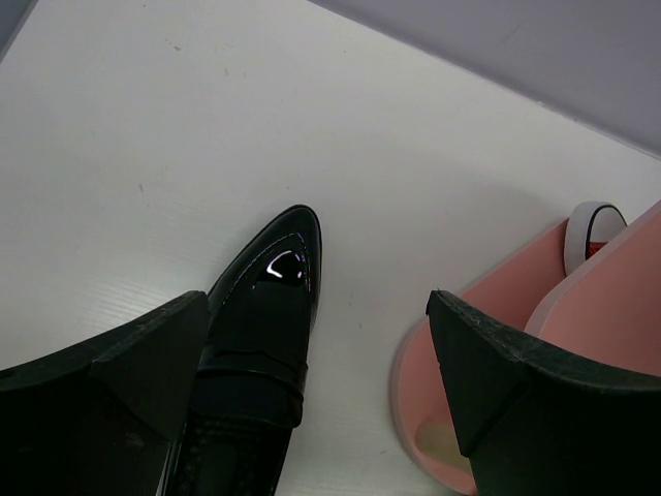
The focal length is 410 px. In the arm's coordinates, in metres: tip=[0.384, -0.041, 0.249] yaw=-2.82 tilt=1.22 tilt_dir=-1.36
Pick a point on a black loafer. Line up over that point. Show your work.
Black loafer: pixel (246, 397)
Where the gripper would land: (262, 340)
Gap right in the image ~ -0.010 m
Gap up in the image ~ -0.038 m
Image right, in the arm's axes = (cos(yaw), sin(yaw)) = (cos(-2.82), sin(-2.82)) = (-0.949, -0.316)
Image up, in the arm's axes = (-sin(yaw), cos(yaw)) = (0.316, -0.949)
Move = gap right * image right + gap up * image up = -0.010 * (-0.949, -0.316) + (-0.038) * (0.316, -0.949) = (-0.003, 0.039) m
New position = tip + move = (0.384, -0.041) + (-0.003, 0.039) = (0.381, -0.002) m
Distance to move = sqrt((-0.003)**2 + 0.039**2) = 0.039 m
Lined up to begin with (within 0.02 m)? 0.039 >= 0.02, so no
